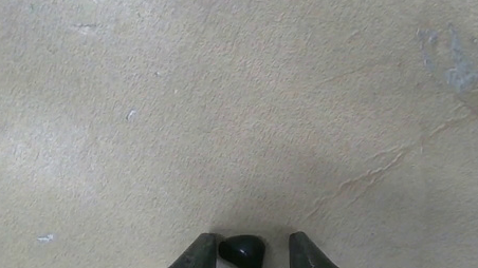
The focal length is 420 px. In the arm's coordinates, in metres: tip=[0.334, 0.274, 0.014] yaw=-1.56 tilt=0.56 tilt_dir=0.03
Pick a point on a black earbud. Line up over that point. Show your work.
Black earbud: pixel (242, 251)
Going straight down, the gripper lands at: (252, 240)
Error right in the picture ≈ -0.004 m
Error up in the picture ≈ -0.004 m
Picture right, in the arm's axes = (cos(yaw), sin(yaw)) = (cos(-1.56), sin(-1.56)) = (0.011, -1.000)
Picture up, in the arm's axes = (-sin(yaw), cos(yaw)) = (1.000, 0.011)
Move = error right × picture right + error up × picture up = -0.004 × (0.011, -1.000) + (-0.004) × (1.000, 0.011) = (-0.004, 0.004) m
Goal = tip + move = (0.334, 0.274) + (-0.004, 0.004) = (0.330, 0.278) m
Distance to move = √((-0.004)² + 0.004²) = 0.006 m
Lined up to begin with (within 0.02 m)? 0.006 < 0.02, so yes
